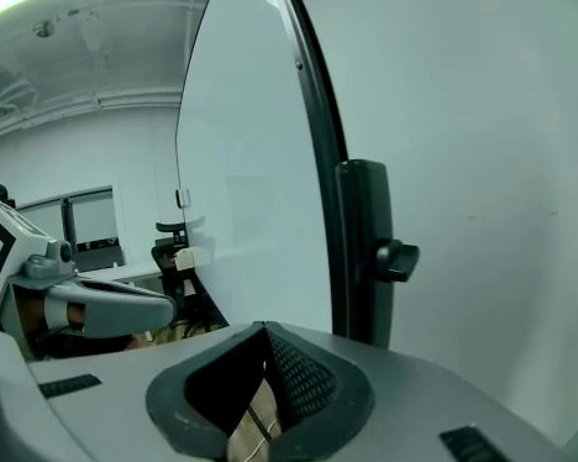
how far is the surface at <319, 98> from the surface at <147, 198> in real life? About 2.56 m.
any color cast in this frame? Yes, a slight green-teal tint.
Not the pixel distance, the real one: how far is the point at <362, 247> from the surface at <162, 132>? It comes to 2.86 m.
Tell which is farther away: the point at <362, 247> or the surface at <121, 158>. The surface at <121, 158>, by depth.
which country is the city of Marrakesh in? Marrakesh is in Morocco.
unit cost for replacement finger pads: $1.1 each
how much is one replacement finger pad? Each replacement finger pad costs $1.1.
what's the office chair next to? The black office chair is next to a white desk.
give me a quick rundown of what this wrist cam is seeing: It looks like an indoor office-type room with white walls and an exposed white ceiling. A tall glossy white panel with a dark edge and a black knob fills the middle, and there's a desk, a black chair and a window at the back left. Grey and black gripper parts take up the bottom of the frame.
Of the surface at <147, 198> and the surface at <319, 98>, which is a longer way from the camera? The surface at <147, 198> is the more distant one.
